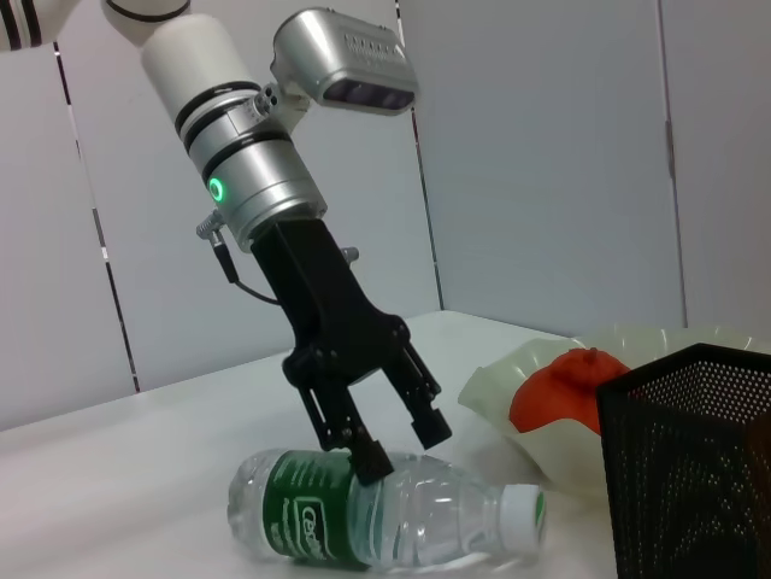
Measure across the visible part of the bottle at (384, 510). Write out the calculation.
Actual size ≈ 18.0 cm
Edge pixels: (228, 506), (543, 515)
Size in the image = √((543 − 228)² + (515 − 506)²) = 315 px
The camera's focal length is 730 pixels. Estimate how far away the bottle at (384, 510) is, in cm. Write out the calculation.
Depth = focal length × actual size ÷ size in the image = 730 × 18.0 ÷ 315 = 41.7 cm
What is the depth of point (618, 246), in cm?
67.7
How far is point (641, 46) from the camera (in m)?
0.602
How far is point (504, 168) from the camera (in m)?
0.797
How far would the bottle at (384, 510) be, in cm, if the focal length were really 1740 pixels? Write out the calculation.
Depth = focal length × actual size ÷ size in the image = 1740 × 18.0 ÷ 315 = 99.4 cm
